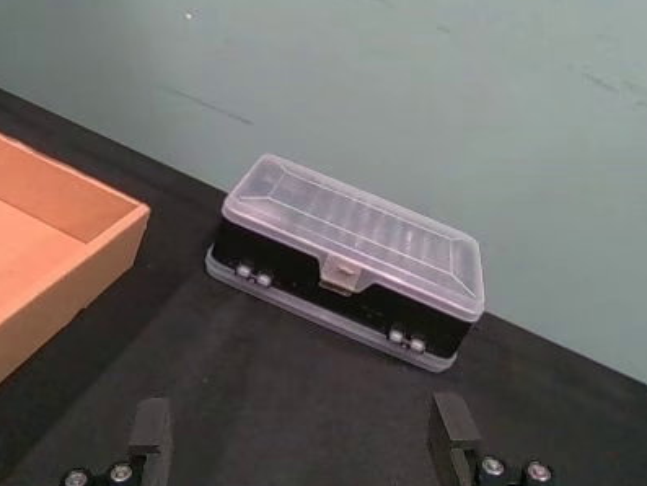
the box at <354, 256> end-to-end length ... 6.0 inches.
